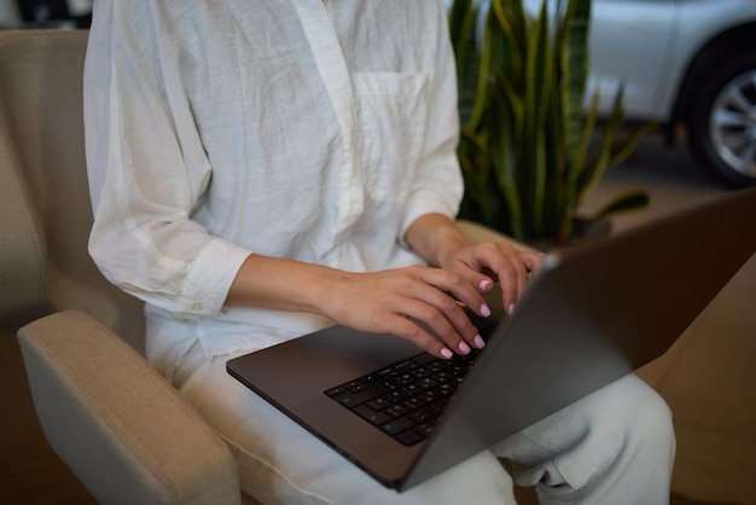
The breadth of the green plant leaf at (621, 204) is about 0.04 meters.
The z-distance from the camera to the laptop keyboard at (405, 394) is 1.04 meters.
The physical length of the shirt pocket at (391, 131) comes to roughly 0.15 meters.
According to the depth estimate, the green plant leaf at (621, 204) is 2.28 meters from the camera.
